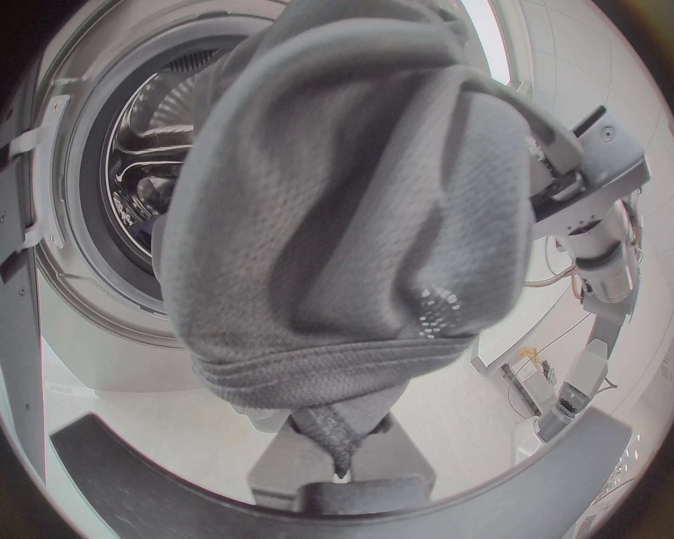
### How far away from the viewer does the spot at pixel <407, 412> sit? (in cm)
around 59.6 cm

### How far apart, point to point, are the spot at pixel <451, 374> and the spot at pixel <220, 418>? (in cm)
around 128.5 cm

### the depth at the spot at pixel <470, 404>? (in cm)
around 83.0 cm

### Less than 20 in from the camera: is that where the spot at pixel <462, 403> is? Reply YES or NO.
NO

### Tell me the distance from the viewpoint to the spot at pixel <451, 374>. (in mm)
around 985 mm

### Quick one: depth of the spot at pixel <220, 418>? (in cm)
around 30.8 cm

